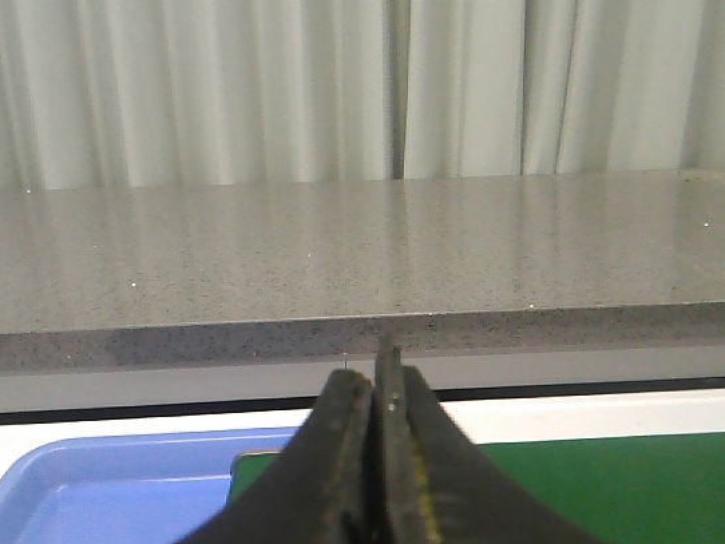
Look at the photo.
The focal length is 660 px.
Depth check: is the blue tray at x=78, y=501 in front of the point at x=515, y=333 from the camera's point of view? Answer in JSON.
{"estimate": true}
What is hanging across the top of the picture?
It is a row of pale, vertical curtains or blinds.
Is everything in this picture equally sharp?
No, the dark gripper at the bottom centre is blurry while the background is clearer.
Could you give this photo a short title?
Robot gripper over a work surface
